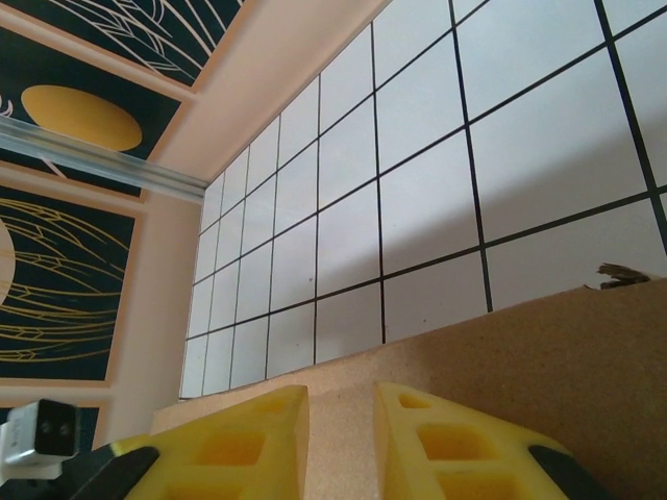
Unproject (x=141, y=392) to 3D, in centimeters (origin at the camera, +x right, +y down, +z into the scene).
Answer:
(-33.9, 24.4, 72.2)

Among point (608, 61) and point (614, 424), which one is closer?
point (614, 424)

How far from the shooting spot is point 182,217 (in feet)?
2.818

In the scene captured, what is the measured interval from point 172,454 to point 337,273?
0.350 metres

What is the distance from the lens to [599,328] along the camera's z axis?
2.77 inches

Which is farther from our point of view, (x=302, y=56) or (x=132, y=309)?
(x=132, y=309)

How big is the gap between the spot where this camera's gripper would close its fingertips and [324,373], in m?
0.033

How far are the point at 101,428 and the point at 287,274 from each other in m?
0.460

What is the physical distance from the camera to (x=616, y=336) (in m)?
0.068

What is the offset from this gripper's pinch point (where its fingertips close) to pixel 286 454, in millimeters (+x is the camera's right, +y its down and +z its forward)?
(-9, -4, -30)

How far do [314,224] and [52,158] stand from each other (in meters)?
0.574

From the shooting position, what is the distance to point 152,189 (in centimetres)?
83.2

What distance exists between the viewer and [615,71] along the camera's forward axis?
0.769ft

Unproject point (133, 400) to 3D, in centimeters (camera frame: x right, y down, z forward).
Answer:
(-34.8, 25.5, 71.3)

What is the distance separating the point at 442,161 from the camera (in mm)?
328

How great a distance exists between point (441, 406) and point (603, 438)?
26mm

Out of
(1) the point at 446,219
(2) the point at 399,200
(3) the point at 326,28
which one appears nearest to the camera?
(1) the point at 446,219

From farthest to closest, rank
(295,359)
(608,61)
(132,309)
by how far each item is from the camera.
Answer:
(132,309)
(295,359)
(608,61)

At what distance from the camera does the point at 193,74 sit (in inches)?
23.32

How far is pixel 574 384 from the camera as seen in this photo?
7.1 cm

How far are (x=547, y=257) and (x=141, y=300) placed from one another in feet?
2.355

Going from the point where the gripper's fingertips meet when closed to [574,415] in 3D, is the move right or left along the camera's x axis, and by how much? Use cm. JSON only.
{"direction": "right", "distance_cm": 3.9}

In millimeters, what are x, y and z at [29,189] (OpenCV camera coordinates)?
(-529, -114, 711)

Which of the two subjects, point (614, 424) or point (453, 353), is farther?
point (453, 353)

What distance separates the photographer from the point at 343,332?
15.12 inches

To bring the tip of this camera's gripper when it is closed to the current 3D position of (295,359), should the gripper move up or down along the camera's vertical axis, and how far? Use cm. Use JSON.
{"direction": "down", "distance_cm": 7.8}

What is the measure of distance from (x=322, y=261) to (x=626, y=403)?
0.376 meters
